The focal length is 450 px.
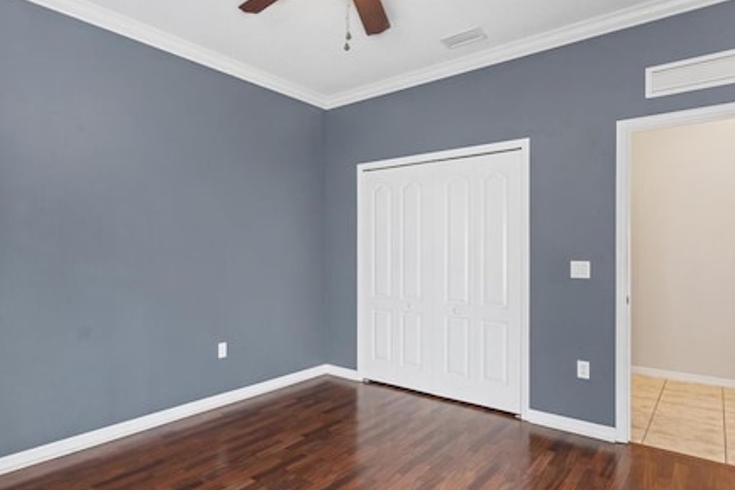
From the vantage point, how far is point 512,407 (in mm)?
3624

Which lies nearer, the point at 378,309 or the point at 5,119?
the point at 5,119

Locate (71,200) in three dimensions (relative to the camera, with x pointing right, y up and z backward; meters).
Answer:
(-1.92, 0.28, -2.80)

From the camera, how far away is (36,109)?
2657 mm

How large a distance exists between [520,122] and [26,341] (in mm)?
3734

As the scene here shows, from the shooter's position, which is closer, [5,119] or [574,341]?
[5,119]

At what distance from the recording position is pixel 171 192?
338 centimetres

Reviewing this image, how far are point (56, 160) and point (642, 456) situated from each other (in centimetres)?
412

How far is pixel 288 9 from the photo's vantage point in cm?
302

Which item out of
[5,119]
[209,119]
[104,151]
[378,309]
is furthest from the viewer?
[378,309]

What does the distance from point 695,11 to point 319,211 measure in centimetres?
324

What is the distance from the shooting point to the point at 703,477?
269 centimetres

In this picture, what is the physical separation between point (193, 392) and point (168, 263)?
1.04 m

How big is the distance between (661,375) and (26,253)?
5579 mm

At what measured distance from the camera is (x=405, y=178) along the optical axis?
4.29 metres

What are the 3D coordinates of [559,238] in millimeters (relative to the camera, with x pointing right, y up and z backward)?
(1388, 42, -3460)

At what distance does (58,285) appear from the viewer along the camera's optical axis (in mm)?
2721

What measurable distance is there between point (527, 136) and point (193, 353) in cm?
310

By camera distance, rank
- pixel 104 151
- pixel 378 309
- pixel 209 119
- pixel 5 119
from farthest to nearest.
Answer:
1. pixel 378 309
2. pixel 209 119
3. pixel 104 151
4. pixel 5 119

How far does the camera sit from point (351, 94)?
4600 mm

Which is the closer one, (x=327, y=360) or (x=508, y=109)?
(x=508, y=109)

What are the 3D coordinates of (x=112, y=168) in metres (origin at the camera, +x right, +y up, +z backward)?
(-1.77, 0.52, -3.02)

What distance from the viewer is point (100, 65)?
300cm
